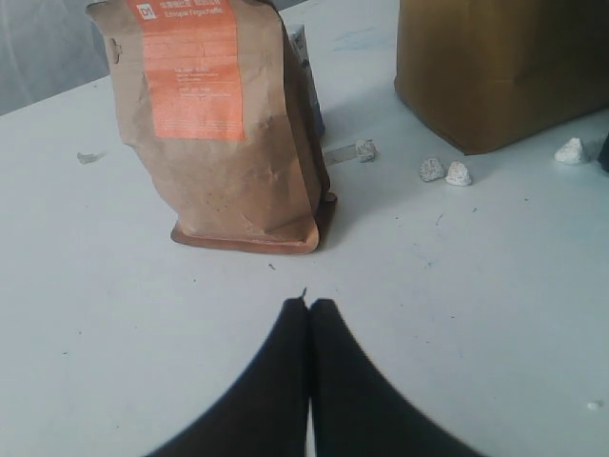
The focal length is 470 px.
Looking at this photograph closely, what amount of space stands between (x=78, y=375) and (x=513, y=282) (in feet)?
0.864

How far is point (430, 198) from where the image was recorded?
13.66 inches

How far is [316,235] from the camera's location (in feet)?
1.040

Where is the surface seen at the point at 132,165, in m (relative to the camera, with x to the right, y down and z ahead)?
(-0.169, -0.042, 0.467)

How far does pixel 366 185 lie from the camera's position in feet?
1.226

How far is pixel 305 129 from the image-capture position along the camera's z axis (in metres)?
0.289

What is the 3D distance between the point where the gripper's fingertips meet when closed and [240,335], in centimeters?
17.4

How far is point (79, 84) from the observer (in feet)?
2.384

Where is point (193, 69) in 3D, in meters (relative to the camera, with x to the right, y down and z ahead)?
(-0.057, -0.072, 0.244)

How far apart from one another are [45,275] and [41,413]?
0.406 ft

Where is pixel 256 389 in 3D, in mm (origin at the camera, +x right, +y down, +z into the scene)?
(-8, 30, 77)

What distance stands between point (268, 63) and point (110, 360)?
0.654 ft

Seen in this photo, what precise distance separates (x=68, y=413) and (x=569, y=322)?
27.8cm

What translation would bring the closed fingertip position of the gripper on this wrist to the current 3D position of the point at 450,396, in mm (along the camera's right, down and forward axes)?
(71, 61, 112)

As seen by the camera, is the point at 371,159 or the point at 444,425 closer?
the point at 444,425

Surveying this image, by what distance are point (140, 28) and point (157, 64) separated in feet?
0.063

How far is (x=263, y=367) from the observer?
8.4 cm

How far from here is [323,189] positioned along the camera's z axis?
348 mm

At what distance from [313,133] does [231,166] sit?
0.069 m

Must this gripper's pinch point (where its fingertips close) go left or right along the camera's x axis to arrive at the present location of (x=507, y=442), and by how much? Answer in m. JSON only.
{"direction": "right", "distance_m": 0.090}

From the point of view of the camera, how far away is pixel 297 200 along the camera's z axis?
29.0cm

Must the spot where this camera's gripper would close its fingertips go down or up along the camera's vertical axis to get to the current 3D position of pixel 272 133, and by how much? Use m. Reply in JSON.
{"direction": "up", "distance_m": 0.071}

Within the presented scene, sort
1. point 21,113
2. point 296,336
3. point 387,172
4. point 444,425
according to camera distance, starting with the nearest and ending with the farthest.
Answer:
point 296,336
point 444,425
point 387,172
point 21,113

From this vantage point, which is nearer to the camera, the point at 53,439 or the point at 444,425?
the point at 444,425

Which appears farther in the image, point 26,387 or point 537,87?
point 537,87

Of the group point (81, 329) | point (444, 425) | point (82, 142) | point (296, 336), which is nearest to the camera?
point (296, 336)

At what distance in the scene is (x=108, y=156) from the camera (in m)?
0.491
